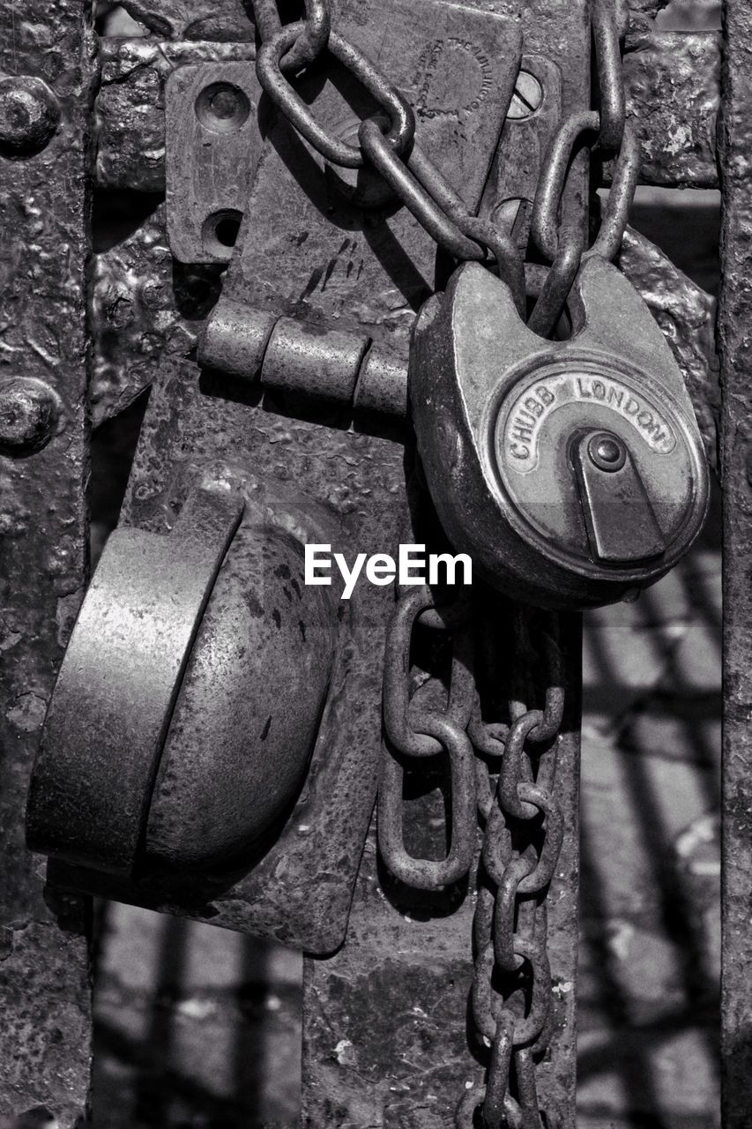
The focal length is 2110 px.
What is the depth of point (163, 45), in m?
0.632
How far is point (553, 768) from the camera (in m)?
0.611
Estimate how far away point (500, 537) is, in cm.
55.7
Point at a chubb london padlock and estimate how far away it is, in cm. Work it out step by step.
Location: (555, 439)
Endpoints: (465, 266), (637, 588)
Size in pixels = √((637 - 465)² + (588 - 266)²) = 365 px
True size ≈ 9.7 cm
Depth = focal length · true size / size in pixels = 2110 · 9.7 / 365 = 56.1 cm
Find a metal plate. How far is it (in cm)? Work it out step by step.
Location: (210, 157)
Endpoints: (199, 261), (219, 64)
Size in pixels = √((219 - 199)² + (261 - 64)²) = 198 px
True size ≈ 5.8 cm
Depth = focal length · true size / size in pixels = 2110 · 5.8 / 198 = 61.8 cm
